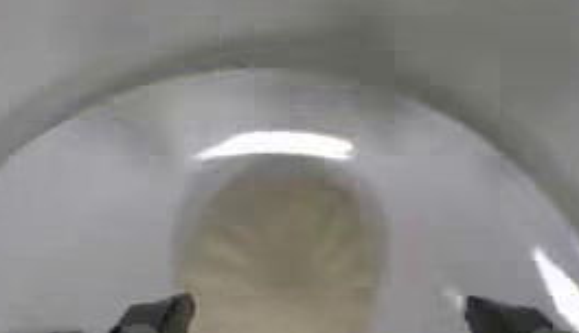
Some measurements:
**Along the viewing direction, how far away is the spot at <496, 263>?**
Approx. 30.3cm

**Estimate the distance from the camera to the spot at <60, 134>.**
Approx. 27.4cm

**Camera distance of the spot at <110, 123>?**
Approx. 27.8cm

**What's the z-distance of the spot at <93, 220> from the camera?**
Approx. 28.3cm

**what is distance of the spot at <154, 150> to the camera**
Approx. 28.4cm

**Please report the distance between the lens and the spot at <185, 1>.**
Approx. 30.7cm

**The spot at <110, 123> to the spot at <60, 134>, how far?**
Approx. 1.9cm

